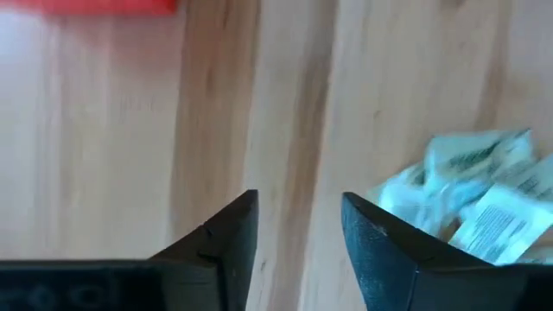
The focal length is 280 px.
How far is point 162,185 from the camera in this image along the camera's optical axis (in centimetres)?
17.1

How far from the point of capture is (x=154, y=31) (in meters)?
0.162

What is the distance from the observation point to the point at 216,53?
0.532 feet

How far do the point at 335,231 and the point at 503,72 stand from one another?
0.432ft

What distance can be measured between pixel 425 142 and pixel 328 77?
0.223ft

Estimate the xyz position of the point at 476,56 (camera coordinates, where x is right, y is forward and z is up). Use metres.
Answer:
(0.112, 0.157, 0.058)

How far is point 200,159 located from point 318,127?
2.88 inches

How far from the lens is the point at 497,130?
0.525 feet

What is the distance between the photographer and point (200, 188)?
170 mm

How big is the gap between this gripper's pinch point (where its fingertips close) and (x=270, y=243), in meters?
0.072

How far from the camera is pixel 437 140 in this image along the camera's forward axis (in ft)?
0.504

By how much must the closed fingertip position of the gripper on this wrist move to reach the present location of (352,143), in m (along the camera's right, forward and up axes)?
(0.033, 0.055, 0.028)

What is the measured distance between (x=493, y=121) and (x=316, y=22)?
11.7 centimetres

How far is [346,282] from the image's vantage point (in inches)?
6.77

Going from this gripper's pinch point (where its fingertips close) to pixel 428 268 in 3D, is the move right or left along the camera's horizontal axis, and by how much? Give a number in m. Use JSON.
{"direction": "right", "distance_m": 0.020}

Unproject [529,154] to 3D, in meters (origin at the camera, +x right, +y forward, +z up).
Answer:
(0.137, 0.151, 0.002)

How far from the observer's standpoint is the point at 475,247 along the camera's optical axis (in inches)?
6.22

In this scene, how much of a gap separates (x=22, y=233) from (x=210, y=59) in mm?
164

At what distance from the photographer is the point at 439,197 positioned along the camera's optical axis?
155 mm

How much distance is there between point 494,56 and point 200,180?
184 millimetres

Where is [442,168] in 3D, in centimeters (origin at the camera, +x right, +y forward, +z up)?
(9.0, 15.3, -0.5)

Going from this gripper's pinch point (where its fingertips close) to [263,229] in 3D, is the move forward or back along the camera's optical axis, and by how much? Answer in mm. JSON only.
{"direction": "forward", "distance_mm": 62}
